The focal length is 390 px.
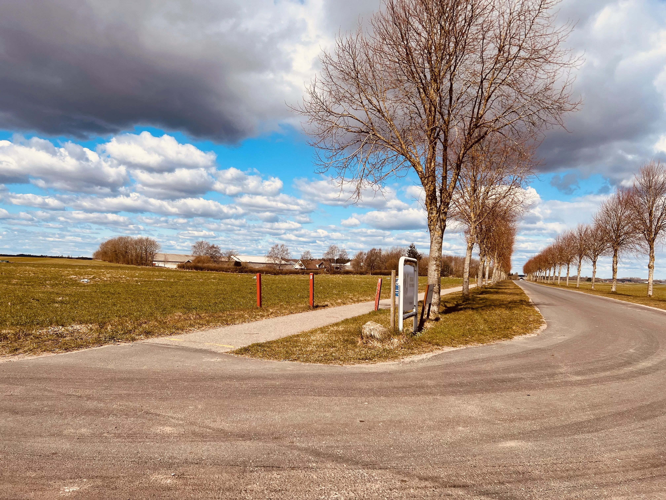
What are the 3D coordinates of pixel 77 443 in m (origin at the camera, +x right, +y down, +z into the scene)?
(-2.30, 1.73, 3.46)

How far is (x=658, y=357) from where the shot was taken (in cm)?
763

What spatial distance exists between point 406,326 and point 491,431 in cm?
614

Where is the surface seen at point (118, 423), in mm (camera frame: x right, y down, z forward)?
(-2173, 1749, 3900)

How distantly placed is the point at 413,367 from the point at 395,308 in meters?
3.19

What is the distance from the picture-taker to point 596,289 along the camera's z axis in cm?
5069

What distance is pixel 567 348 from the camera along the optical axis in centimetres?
834

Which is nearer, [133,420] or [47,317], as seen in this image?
[133,420]

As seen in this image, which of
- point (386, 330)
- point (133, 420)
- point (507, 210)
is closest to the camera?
point (133, 420)

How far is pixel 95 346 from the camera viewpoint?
7812 millimetres

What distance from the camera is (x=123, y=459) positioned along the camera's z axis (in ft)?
10.5

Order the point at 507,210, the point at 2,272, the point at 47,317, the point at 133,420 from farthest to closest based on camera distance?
the point at 2,272 → the point at 507,210 → the point at 47,317 → the point at 133,420

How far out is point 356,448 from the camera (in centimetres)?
348

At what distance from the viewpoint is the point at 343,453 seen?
3387 mm

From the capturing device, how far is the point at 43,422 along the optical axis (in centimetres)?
389

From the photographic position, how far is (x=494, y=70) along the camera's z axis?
11836 mm

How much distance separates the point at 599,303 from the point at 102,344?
23.8 m

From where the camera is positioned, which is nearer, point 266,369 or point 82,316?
point 266,369

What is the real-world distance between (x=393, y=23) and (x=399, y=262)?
25.0 ft

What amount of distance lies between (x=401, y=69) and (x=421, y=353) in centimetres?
885

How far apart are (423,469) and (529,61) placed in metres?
12.3

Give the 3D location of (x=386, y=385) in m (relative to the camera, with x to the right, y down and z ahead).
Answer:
(0.75, 1.89, 5.37)

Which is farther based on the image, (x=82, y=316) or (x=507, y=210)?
(x=507, y=210)
